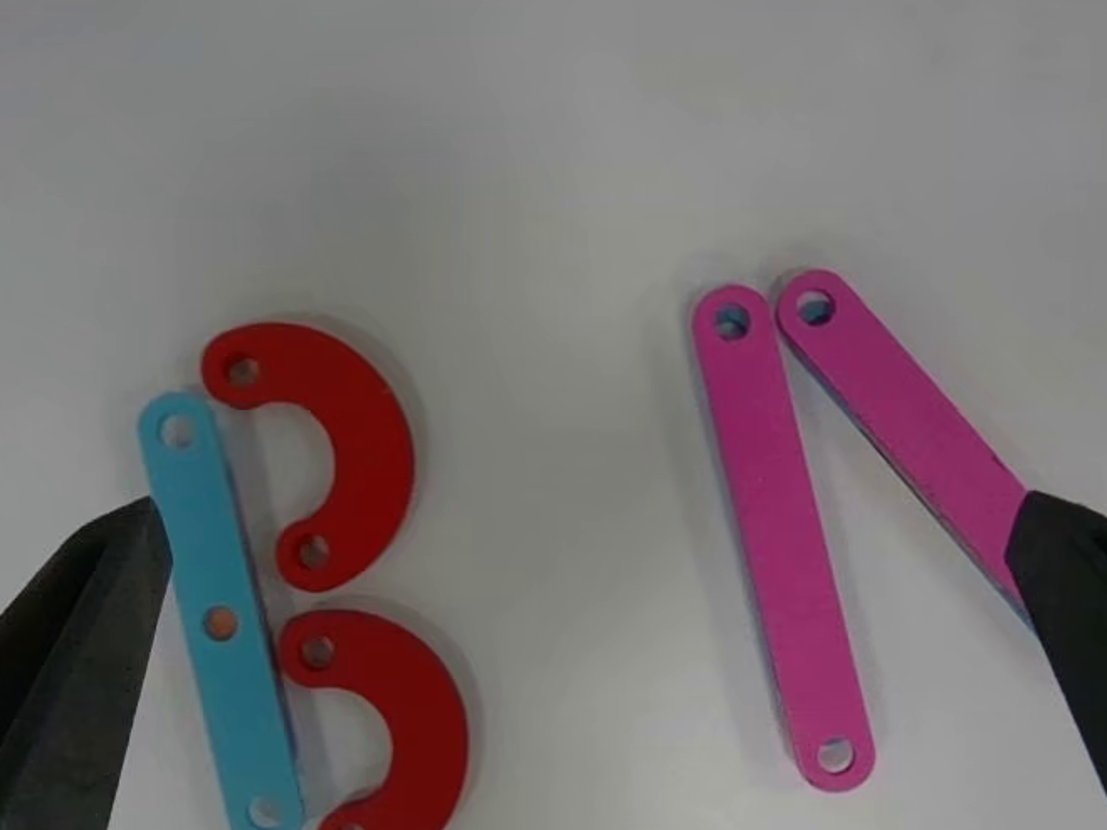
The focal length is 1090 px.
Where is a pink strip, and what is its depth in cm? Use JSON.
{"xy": [731, 321], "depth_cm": 28.6}
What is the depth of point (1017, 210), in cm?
28.2
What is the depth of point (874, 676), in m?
0.288
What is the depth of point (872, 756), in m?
0.277
